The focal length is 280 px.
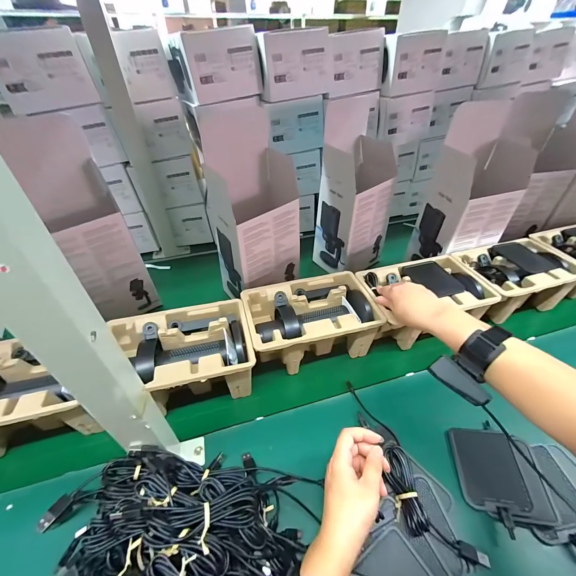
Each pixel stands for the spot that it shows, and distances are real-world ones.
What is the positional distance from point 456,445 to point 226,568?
1.122 ft

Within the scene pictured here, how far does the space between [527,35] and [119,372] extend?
3.900 ft

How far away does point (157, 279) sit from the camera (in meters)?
0.742

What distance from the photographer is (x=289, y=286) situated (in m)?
0.539

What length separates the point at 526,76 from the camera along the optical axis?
80.3 centimetres

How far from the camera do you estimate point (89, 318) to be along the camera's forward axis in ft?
0.714

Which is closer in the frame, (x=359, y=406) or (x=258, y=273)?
(x=359, y=406)

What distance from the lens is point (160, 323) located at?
1.540 ft

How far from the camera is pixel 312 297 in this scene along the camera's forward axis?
1.799 feet

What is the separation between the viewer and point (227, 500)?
298 millimetres

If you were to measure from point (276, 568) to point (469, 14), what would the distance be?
7.312ft

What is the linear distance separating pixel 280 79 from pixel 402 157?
0.414m

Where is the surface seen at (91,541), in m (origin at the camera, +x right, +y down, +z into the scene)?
(-0.194, 0.251, 0.280)

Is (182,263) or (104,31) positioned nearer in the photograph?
(104,31)

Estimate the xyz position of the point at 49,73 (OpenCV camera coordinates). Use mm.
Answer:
(-429, -385, 509)

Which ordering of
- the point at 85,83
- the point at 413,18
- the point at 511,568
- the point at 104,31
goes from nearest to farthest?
the point at 511,568 < the point at 104,31 < the point at 85,83 < the point at 413,18

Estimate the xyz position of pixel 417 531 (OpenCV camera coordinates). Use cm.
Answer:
(14.8, 27.9, 32.4)

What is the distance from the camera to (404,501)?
34.2cm

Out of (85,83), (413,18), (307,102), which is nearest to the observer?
(85,83)

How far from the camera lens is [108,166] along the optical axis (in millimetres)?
622

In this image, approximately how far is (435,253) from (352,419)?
1.389 ft

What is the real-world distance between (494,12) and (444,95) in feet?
4.134

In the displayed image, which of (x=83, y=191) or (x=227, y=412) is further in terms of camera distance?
(x=83, y=191)
